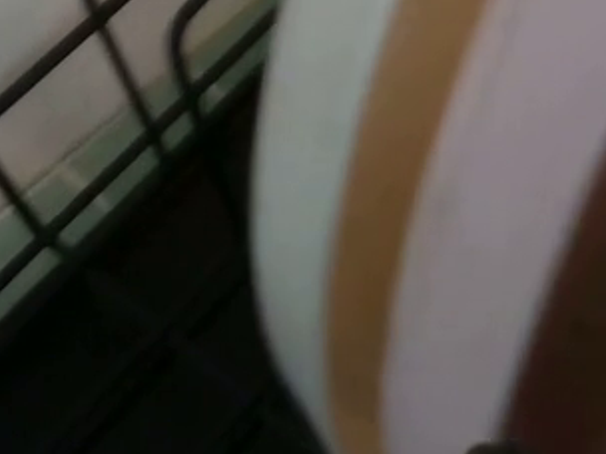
Point (252, 399): less than 70 cm from camera? yep
Find the distance between point (144, 295) and the camera. No need to be exact. 34 cm
How far off is point (419, 26) from whoever took this picture? No need to be exact. 13 cm
So how far away from us is point (38, 371) in this picture? No need to be exact. 33 cm
Distance of point (80, 281) from the lens? No need to be exact. 34 cm
